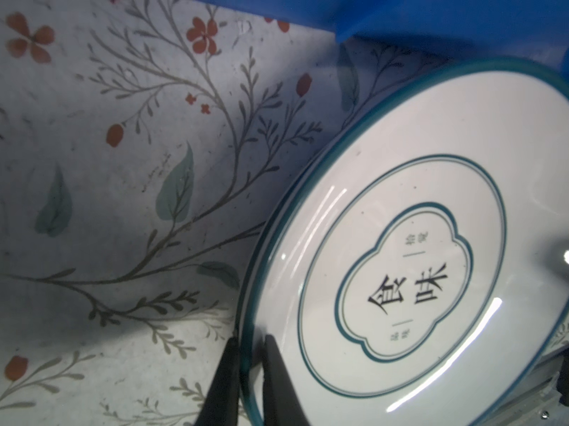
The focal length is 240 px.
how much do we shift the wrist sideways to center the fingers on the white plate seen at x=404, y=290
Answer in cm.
right 8.4

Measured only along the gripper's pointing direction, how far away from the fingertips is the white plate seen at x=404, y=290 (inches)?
1.4

